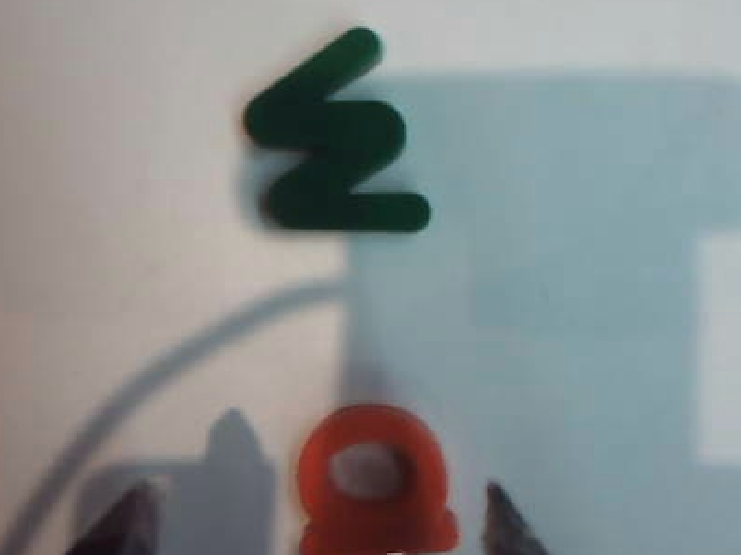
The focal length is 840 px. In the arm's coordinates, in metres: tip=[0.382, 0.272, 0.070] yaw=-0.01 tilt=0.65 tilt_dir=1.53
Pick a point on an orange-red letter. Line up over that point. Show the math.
Orange-red letter: pixel (375, 480)
Spot straight below the gripper: (336, 443)
Gap right in the image ≈ 0.006 m
Gap up in the image ≈ -0.005 m
Image right, in the arm's axes = (cos(yaw), sin(yaw)) = (cos(-0.01), sin(-0.01)) = (1.000, -0.010)
Image up, in the arm's axes = (-sin(yaw), cos(yaw)) = (0.010, 1.000)
Move = gap right * image right + gap up * image up = 0.006 * (1.000, -0.010) + (-0.005) * (0.010, 1.000) = (0.006, -0.005) m
Goal = tip + move = (0.382, 0.272) + (0.006, -0.005) = (0.388, 0.267) m
Distance to move = sqrt(0.006^2 + (-0.005)^2) = 0.008 m
Lined up before the move (within 0.02 m)? 0.008 < 0.02, so yes
